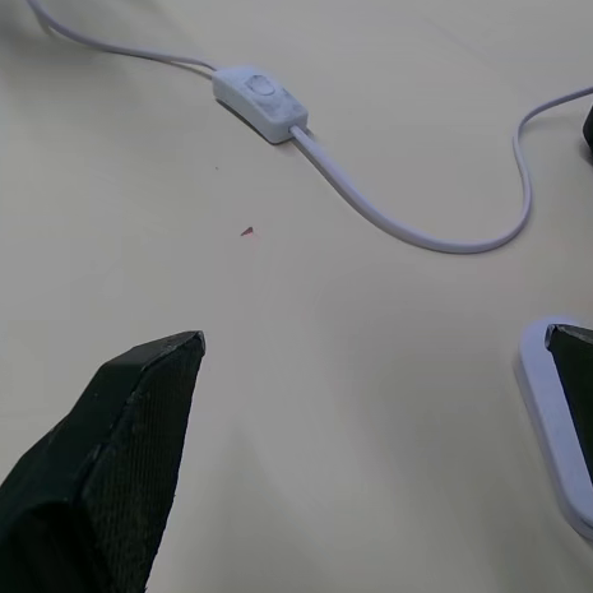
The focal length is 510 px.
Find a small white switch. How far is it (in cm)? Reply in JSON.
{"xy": [248, 89], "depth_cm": 26.2}
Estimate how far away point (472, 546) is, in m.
0.143
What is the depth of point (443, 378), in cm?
18.3
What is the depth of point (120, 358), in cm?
7.9
